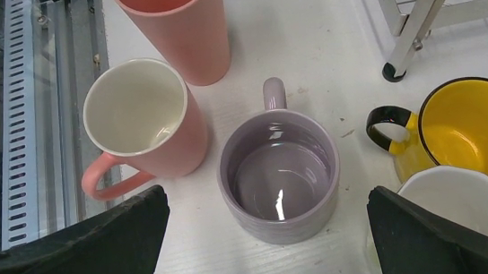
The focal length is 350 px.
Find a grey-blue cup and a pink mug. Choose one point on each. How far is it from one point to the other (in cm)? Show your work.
Grey-blue cup: at (279, 167), depth ~ 33.4 cm
Pink mug: at (143, 118), depth ~ 32.3 cm
Offset across the image ~ 13.5 cm
Depth offset = 33.4 - 32.3 = 1.1 cm
Distance = sqrt(offset across the image**2 + depth offset**2) = sqrt(13.5**2 + 1.1**2) = 13.5 cm
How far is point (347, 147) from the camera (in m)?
0.344
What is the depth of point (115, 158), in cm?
25.6
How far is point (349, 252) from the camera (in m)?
0.311
